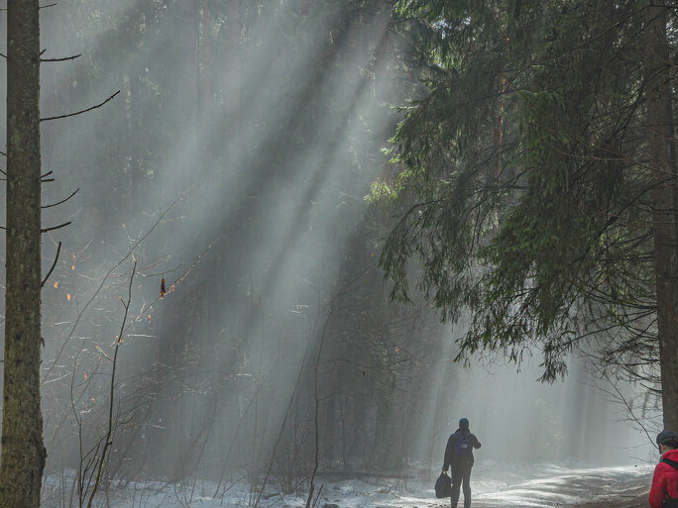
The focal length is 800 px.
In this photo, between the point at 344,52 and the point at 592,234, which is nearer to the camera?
the point at 592,234

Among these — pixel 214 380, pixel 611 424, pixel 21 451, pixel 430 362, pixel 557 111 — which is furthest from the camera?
pixel 611 424

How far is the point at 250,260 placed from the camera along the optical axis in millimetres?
21571

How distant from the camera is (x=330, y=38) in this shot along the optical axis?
2300 centimetres

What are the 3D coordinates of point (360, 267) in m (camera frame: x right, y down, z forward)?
(0.62, 0.42, 23.96)

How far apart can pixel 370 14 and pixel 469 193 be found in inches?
392

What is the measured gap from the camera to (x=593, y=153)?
11553mm

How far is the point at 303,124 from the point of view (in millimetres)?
22433

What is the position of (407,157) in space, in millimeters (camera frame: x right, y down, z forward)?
(1285, -1808, 15085)

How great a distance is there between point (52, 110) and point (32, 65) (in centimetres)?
1553

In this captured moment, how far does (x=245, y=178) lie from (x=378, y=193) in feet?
13.3

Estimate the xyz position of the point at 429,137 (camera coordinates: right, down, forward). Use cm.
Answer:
(170, -220, 1513)

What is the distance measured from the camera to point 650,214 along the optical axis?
13700 mm

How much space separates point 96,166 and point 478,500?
47.4 feet

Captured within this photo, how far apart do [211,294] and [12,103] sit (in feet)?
44.9

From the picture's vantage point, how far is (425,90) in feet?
81.9

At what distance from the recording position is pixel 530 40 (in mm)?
13045

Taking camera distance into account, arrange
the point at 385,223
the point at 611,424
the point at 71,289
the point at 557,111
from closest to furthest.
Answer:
the point at 557,111 → the point at 71,289 → the point at 385,223 → the point at 611,424

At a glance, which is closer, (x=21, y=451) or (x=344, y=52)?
(x=21, y=451)

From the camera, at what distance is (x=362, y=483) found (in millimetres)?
23199

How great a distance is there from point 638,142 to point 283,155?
33.6ft

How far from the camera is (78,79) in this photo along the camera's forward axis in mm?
23811

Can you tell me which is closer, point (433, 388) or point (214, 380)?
point (214, 380)
